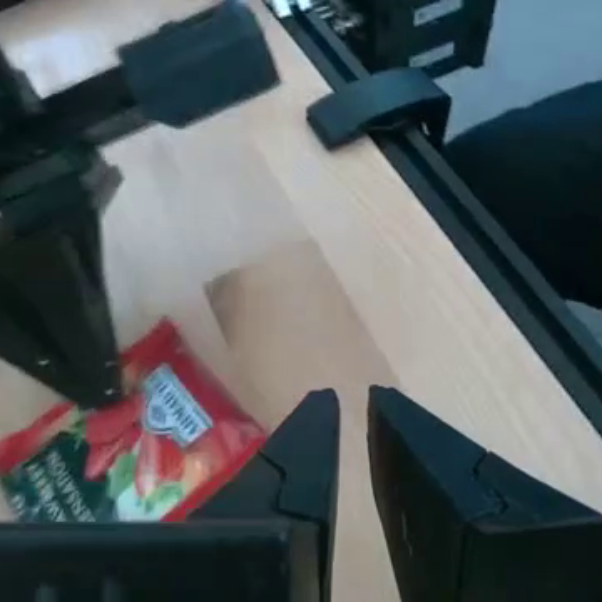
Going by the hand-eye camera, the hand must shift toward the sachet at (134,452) down.
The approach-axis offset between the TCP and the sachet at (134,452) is 0.055 meters.
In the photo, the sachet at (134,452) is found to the left of the gripper.
